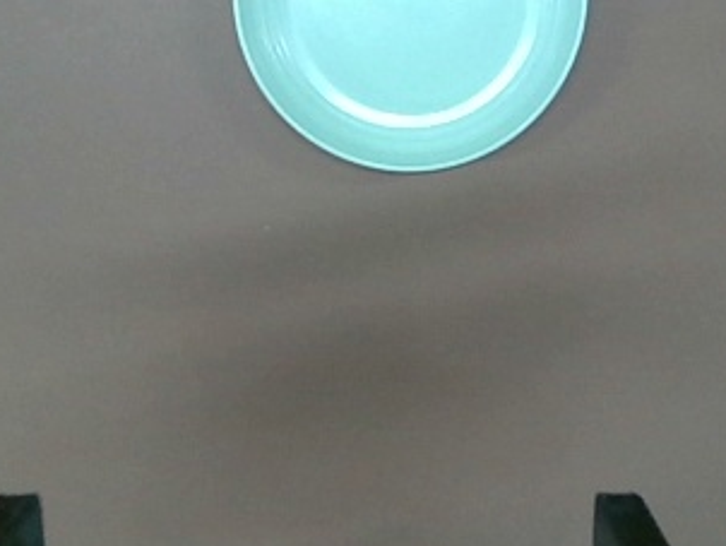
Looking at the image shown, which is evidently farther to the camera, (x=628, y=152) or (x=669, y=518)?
(x=669, y=518)

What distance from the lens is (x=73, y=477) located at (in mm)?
611

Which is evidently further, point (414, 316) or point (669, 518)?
point (669, 518)

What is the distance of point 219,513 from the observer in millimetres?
617

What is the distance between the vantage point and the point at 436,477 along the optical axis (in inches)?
23.98

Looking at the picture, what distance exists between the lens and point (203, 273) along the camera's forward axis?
0.573 meters

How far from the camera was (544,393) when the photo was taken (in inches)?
23.36

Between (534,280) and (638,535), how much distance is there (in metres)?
0.443

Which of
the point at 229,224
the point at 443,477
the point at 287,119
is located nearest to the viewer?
the point at 287,119

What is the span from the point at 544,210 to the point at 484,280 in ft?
0.184

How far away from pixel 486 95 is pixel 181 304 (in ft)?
0.735

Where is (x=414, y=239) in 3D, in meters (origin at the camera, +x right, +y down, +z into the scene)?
(0.031, -0.021, 0.567)

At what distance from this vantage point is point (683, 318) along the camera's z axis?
581mm

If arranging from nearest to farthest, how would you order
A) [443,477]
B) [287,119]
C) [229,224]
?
[287,119], [229,224], [443,477]

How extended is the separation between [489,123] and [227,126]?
15.4 cm

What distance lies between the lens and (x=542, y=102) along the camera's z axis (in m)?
0.520

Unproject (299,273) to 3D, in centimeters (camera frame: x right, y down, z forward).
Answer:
(-3.9, -0.1, 57.3)

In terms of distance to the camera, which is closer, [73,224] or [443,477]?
[73,224]

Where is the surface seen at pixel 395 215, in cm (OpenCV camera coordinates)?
(2.0, -3.6, 56.2)

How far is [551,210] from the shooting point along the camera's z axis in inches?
22.11

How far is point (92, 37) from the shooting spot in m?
0.534

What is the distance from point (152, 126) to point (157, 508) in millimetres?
245

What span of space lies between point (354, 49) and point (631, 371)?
0.866 feet
